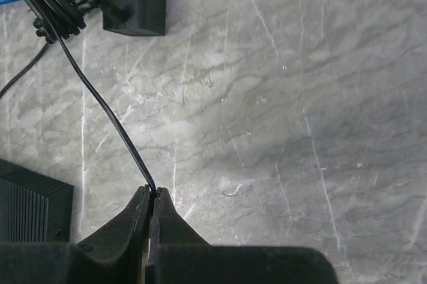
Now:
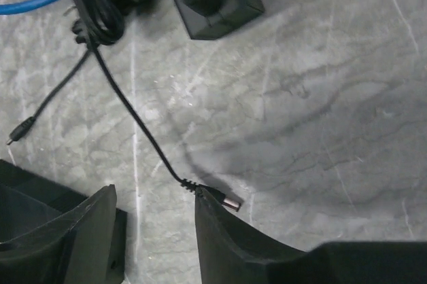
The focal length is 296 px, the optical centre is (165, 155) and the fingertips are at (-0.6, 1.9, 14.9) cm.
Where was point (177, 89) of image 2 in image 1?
[118, 78]
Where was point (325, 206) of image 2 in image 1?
[226, 171]
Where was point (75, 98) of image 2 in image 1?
[32, 84]
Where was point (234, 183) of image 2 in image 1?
[161, 155]
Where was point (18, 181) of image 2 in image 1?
out of view
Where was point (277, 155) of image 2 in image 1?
[192, 131]
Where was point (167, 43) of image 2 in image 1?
[112, 41]
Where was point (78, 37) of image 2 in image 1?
[39, 30]
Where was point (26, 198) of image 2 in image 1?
out of view
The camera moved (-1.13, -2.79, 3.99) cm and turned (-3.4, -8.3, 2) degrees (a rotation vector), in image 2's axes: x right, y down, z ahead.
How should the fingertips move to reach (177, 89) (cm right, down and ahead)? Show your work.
Match in image 1: (118, 78)
Lens distortion: small
With the camera's turn undone = (118, 78) rotated by (3.4, 8.3, -2) degrees = (158, 61)
Parallax in y = 61 - 89 = -28 px
Pixels from centre = 61 - 155 = -94 px
Depth = (focal length · move down - pixels from centre · move ahead) / parallax = (296 · (-2.79) - (-94) · 3.99) / (-28) = (-825.84 - (-375.06)) / (-28) = -450.78 / (-28) = 16.1 cm
Right of the camera = (x - centre x) · depth / focal length = (177 - 165) · 16.1 / 296 = 0.7 cm
Down from the camera = (y - centre y) · depth / focal length = (89 - 155) · 16.1 / 296 = -3.6 cm
From the fingertips = (right, down, depth) - fingertips = (0.7, -3.6, 16.1) - (-0.6, 1.9, 14.9) = (1.3, -5.5, 1.2) cm
Would closing now pinch that exact spot? no
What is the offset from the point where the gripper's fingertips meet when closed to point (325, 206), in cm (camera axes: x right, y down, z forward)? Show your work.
Match in image 1: (226, 171)
Lens distortion: small
With the camera's turn undone = (226, 171) rotated by (3.4, 8.3, -2) degrees = (273, 151)
Parallax in y = 151 - 206 = -55 px
Pixels from centre = 151 - 155 = -4 px
Depth = (focal length · move down - pixels from centre · move ahead) / parallax = (296 · (-2.79) - (-4) · 3.99) / (-55) = (-825.84 - (-15.96)) / (-55) = -809.88 / (-55) = 14.7 cm
Right of the camera = (x - centre x) · depth / focal length = (325 - 165) · 14.7 / 296 = 7.9 cm
Down from the camera = (y - centre y) · depth / focal length = (206 - 155) · 14.7 / 296 = 2.5 cm
From the fingertips = (right, down, depth) - fingertips = (7.9, 2.5, 14.7) - (-0.6, 1.9, 14.9) = (8.5, 0.6, -0.2) cm
Would closing now pinch that exact spot? no
